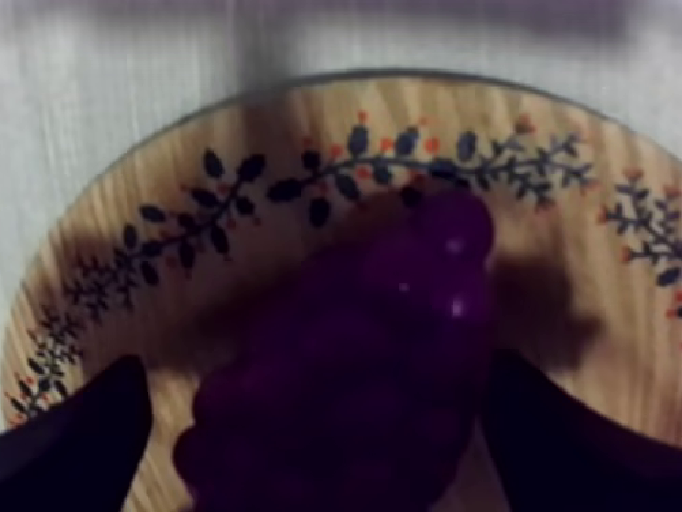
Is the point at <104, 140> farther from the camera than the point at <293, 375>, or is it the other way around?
the point at <104, 140>
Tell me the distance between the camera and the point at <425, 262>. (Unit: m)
0.106 m
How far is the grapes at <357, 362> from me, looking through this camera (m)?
0.104 m
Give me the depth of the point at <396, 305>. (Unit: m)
0.106 m
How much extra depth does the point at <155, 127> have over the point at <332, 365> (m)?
0.028 m
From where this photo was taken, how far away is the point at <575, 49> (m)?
0.114 m
